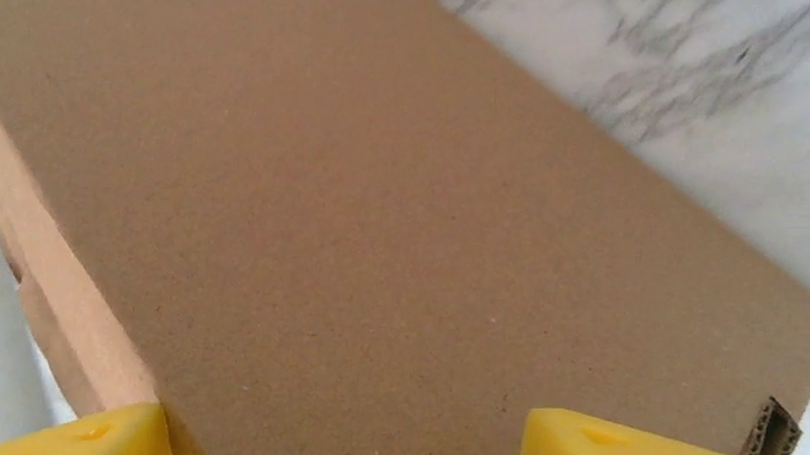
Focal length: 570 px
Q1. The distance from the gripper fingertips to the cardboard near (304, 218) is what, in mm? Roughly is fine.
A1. 46

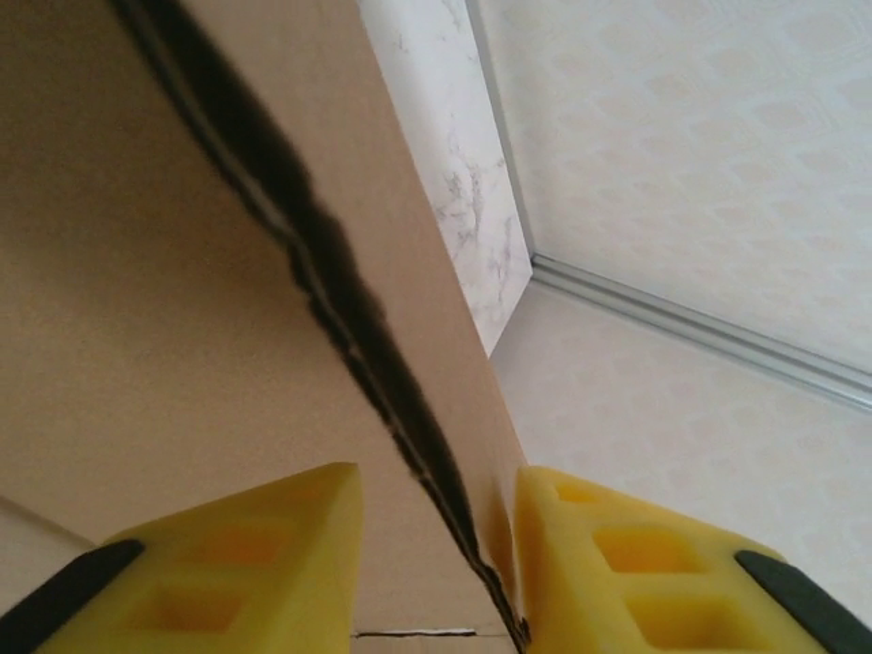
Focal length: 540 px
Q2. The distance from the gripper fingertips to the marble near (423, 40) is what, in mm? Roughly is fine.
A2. 288

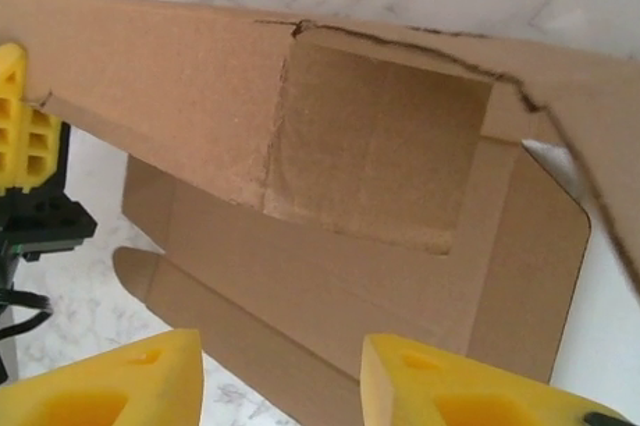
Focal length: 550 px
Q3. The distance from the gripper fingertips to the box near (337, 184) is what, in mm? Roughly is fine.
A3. 51

